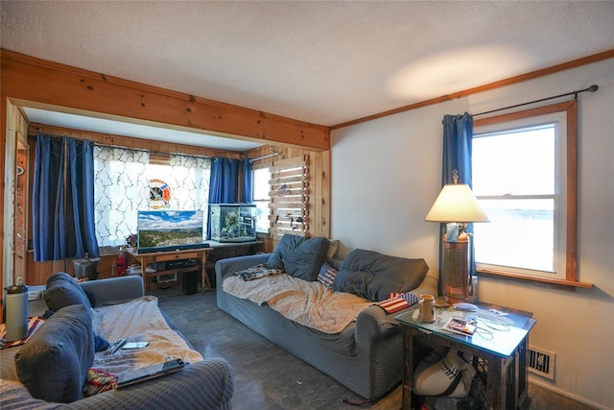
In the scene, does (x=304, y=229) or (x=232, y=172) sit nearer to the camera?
(x=304, y=229)

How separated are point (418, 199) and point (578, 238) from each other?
1.17 meters

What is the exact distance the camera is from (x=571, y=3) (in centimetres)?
144

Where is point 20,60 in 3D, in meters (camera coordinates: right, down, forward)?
(-1.90, -0.96, 1.94)

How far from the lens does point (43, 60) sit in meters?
2.00

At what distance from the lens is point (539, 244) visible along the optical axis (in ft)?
7.22

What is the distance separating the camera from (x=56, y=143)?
12.6 ft

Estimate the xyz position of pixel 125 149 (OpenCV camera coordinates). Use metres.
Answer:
(-2.72, -0.83, 4.38)

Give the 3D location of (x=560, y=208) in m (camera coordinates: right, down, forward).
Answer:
(1.80, 0.03, 2.08)

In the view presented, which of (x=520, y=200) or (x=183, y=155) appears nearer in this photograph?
(x=520, y=200)

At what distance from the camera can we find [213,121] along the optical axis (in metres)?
2.83

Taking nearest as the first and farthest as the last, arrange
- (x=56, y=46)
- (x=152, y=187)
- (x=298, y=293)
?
(x=56, y=46) → (x=298, y=293) → (x=152, y=187)

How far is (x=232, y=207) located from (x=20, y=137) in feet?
8.76

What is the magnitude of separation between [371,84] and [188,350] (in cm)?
235

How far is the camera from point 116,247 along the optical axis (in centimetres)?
432

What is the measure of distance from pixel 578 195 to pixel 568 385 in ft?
4.31

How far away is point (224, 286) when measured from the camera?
3.43 metres

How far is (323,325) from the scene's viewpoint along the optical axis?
2191 millimetres

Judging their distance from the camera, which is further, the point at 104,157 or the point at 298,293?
the point at 104,157

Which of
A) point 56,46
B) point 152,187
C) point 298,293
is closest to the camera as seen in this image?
point 56,46

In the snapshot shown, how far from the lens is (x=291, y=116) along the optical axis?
10.9 ft

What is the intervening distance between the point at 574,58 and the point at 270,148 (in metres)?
3.81

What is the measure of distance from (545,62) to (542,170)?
2.46ft
